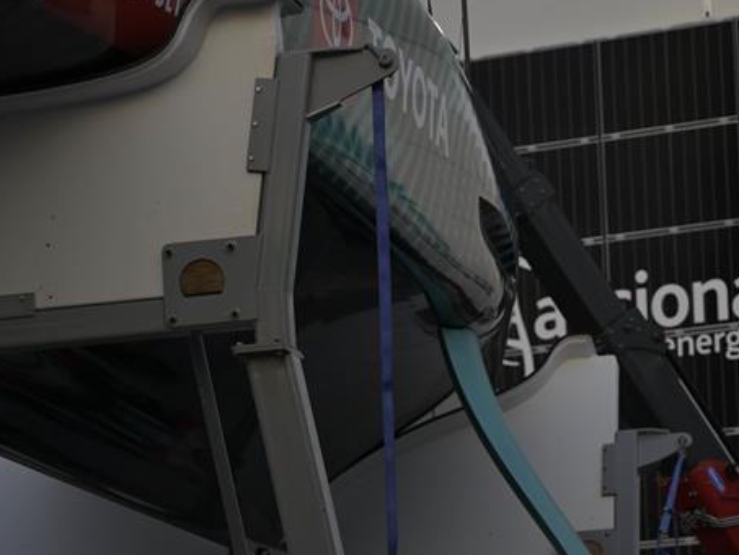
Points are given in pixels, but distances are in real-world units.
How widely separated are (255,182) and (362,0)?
2.10 metres

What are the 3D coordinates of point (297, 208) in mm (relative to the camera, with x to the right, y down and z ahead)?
(-232, -224, 6759)

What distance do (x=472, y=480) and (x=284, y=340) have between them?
15.1ft

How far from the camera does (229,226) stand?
6.85 meters

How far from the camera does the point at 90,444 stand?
9562 mm

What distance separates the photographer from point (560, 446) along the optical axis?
37.7 ft

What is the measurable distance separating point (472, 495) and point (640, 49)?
11.0 metres

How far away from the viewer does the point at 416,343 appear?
10.1 m

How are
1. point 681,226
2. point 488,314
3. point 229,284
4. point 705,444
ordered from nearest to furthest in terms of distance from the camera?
point 229,284 < point 488,314 < point 705,444 < point 681,226

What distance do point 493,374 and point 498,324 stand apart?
98cm

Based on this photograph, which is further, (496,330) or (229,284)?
(496,330)

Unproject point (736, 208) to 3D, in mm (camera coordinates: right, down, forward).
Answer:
(3607, -681, 20404)

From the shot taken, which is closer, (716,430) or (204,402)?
(204,402)

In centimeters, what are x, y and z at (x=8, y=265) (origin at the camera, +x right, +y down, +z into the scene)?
(-122, -4, 711)

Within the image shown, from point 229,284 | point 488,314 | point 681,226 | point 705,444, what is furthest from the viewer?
point 681,226

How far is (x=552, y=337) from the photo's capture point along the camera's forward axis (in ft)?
70.1

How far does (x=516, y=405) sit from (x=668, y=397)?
2141 millimetres

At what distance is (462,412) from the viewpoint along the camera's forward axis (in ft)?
37.0

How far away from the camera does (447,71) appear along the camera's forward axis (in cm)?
1005

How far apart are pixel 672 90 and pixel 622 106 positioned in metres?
0.57

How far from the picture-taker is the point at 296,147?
22.5ft

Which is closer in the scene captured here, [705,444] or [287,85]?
[287,85]

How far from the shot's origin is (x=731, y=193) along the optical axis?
20450 mm
